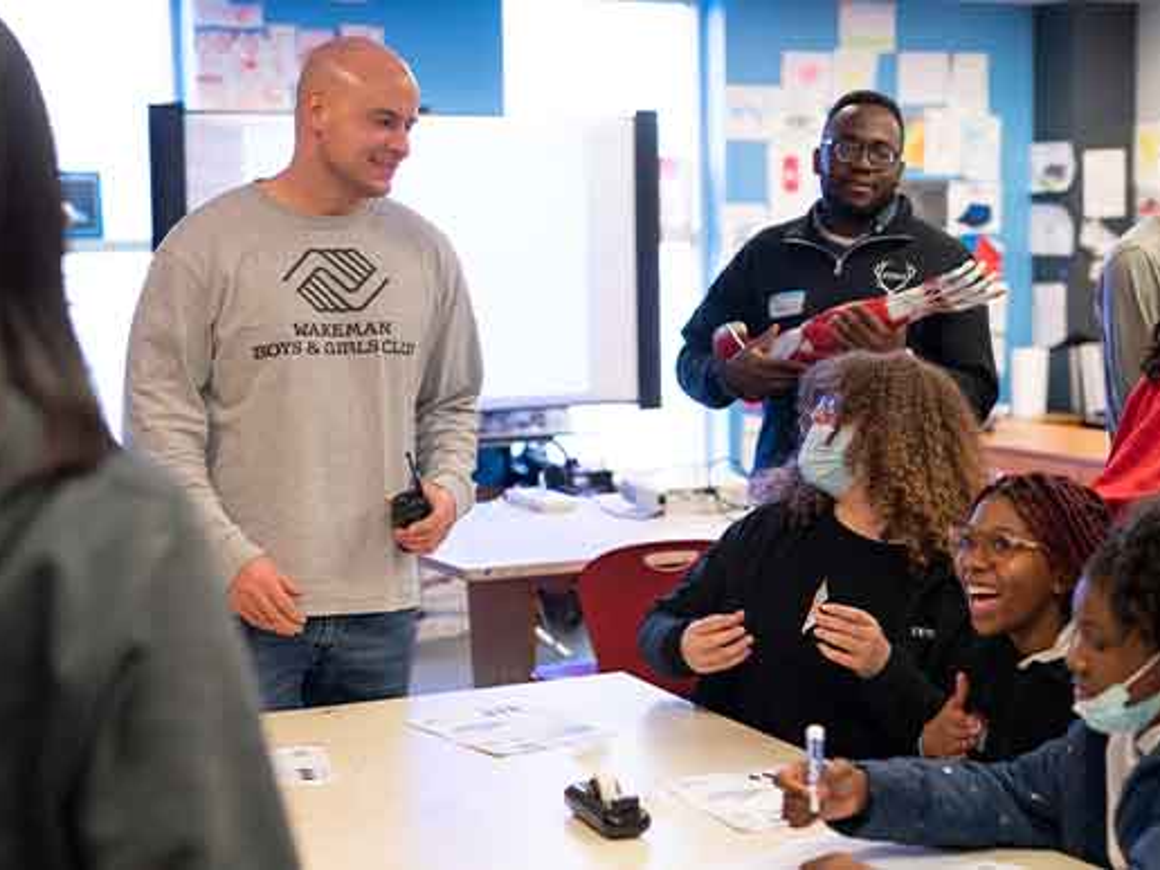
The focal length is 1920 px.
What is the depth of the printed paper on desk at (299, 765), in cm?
247.9
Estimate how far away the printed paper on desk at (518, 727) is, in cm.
266.8
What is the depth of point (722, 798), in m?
2.314
